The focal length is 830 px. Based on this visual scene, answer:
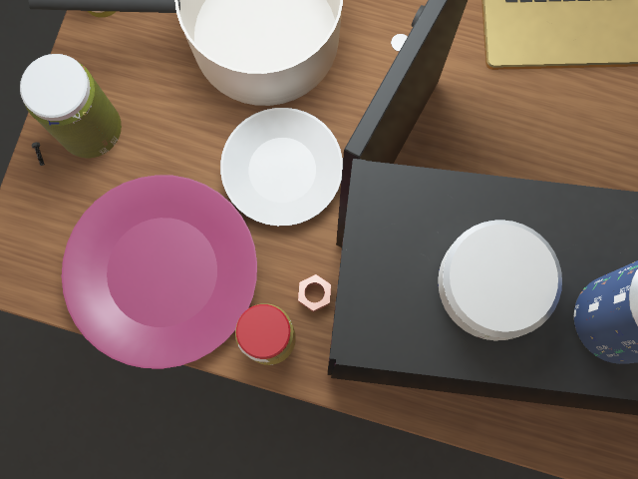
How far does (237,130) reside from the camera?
1.049 m

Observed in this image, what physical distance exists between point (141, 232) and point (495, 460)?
99.6 cm

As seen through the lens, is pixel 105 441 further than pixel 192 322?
Yes

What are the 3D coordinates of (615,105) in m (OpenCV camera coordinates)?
(0.385, -0.174, 1.076)

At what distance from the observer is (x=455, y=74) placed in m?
1.085

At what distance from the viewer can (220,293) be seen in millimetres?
1025

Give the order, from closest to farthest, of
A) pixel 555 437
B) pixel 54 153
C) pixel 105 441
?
pixel 555 437
pixel 54 153
pixel 105 441

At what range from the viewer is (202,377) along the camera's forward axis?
173.6 centimetres

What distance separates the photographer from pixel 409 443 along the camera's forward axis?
1.709m

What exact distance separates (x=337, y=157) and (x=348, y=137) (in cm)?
4.2

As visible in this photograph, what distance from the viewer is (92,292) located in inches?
40.26

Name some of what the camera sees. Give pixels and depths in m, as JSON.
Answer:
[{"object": "jar", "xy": [70, 105], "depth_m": 0.918}, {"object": "plate", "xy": [281, 167], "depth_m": 1.059}]

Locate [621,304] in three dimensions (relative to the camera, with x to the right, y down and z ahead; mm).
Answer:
(188, 41, 515)

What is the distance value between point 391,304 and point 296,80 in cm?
47.2

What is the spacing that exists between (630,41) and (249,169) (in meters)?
0.522

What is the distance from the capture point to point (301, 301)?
100.9cm

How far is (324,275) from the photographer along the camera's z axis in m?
1.036

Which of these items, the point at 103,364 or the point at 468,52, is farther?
the point at 103,364
